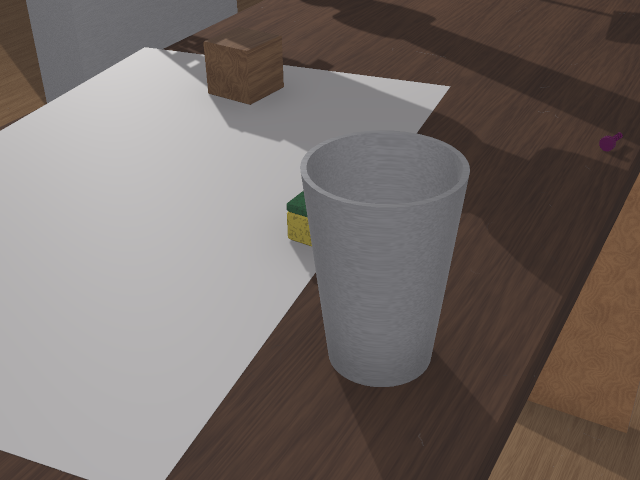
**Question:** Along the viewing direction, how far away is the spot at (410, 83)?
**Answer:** Roughly 79 centimetres

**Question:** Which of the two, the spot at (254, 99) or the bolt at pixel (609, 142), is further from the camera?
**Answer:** The spot at (254, 99)

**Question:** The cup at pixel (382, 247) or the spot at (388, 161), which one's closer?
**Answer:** The cup at pixel (382, 247)

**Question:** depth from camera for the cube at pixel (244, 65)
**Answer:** Roughly 73 centimetres

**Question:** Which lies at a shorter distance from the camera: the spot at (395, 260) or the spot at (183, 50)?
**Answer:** The spot at (395, 260)

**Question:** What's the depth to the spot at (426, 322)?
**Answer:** Roughly 41 centimetres

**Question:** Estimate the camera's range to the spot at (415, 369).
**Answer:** Roughly 43 centimetres

